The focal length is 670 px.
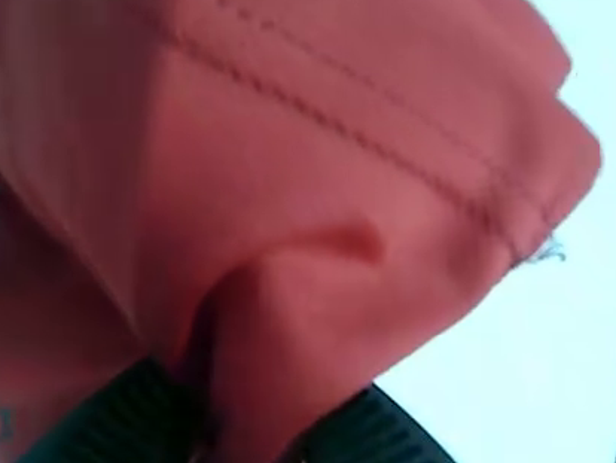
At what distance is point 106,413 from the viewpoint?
0.104 metres

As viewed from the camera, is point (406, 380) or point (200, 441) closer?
point (200, 441)

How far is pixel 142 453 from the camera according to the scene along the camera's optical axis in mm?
97

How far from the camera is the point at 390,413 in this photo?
0.350 ft

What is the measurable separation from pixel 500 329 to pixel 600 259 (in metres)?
0.073

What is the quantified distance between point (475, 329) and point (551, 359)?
55 millimetres

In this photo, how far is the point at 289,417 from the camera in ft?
0.337

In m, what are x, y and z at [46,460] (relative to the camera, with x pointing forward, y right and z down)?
(0.092, -0.037, 0.032)

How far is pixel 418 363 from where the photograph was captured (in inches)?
12.40

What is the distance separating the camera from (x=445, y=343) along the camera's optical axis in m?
0.322

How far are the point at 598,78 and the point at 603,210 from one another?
2.68 inches

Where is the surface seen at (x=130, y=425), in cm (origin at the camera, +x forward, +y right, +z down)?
(10.2, -2.8, 3.0)

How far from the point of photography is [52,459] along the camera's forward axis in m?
0.093

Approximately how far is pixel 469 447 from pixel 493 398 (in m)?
0.027

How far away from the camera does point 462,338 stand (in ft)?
1.069
